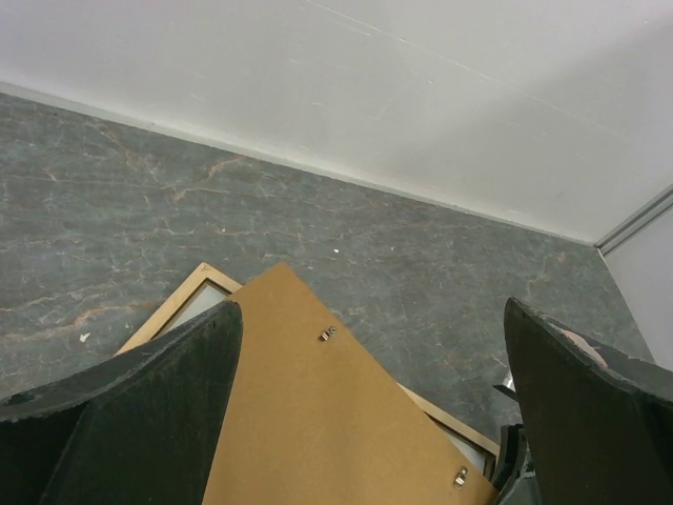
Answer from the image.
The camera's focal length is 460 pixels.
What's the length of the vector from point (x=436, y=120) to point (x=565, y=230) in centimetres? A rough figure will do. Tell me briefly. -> 43 centimeters or so.
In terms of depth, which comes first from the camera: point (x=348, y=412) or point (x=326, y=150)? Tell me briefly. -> Point (x=348, y=412) is nearer the lens.
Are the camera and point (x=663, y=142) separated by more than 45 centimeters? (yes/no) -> Yes.
